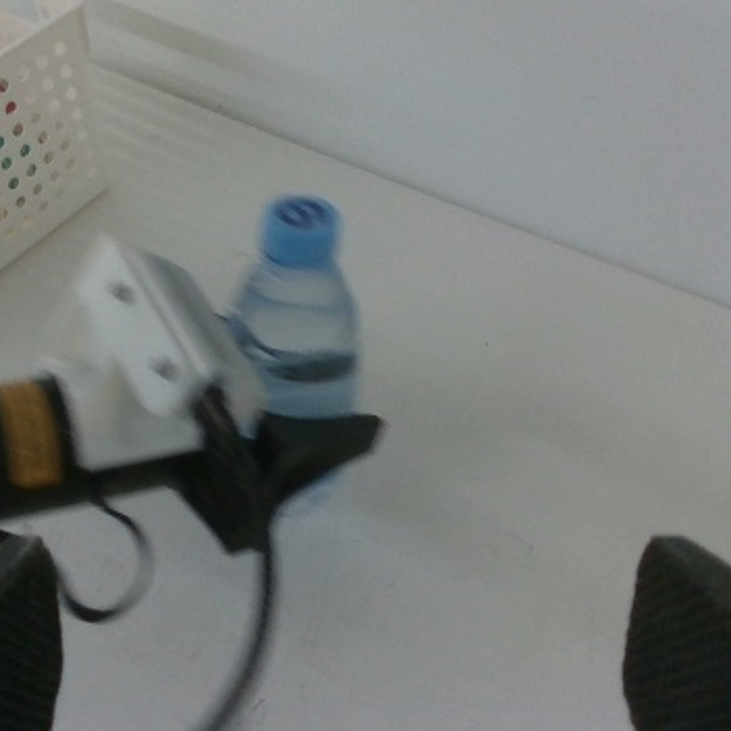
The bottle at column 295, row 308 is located 10in from the end effector's fingertips.
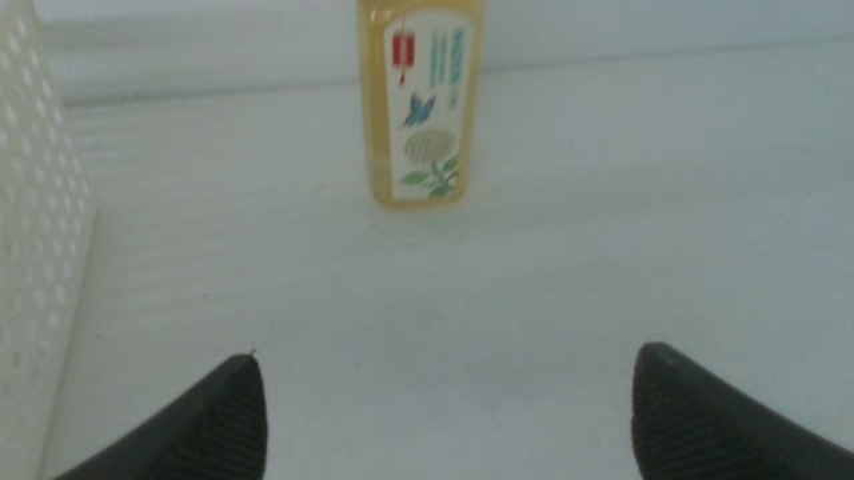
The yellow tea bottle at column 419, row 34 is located 8in from the end effector's fingertips.
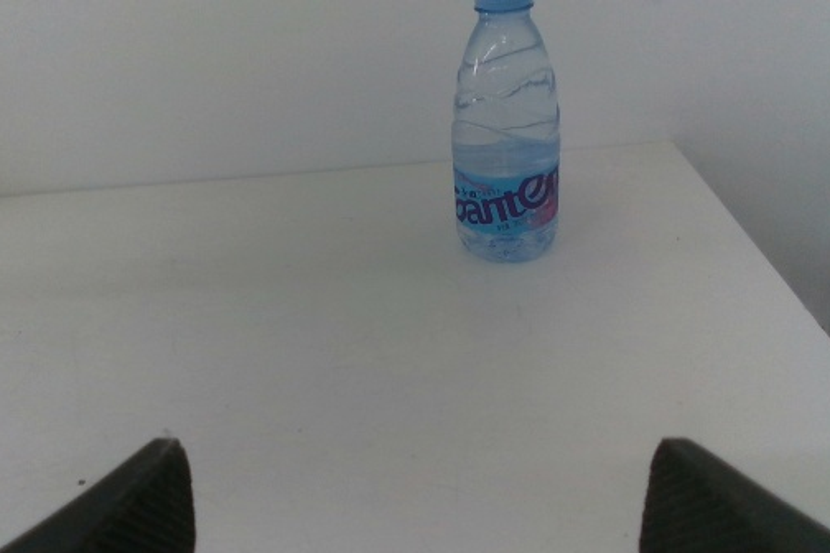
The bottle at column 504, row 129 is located 13in from the end effector's fingertips.
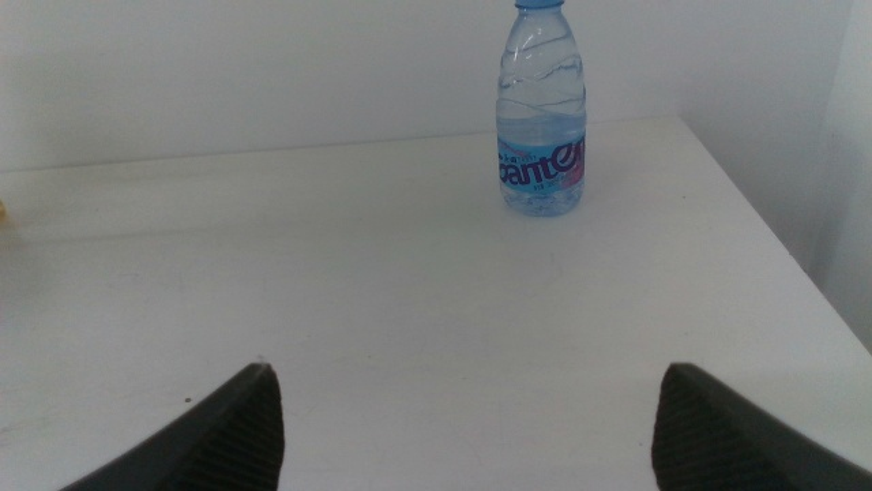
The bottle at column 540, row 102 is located 13in from the end effector's fingertips.
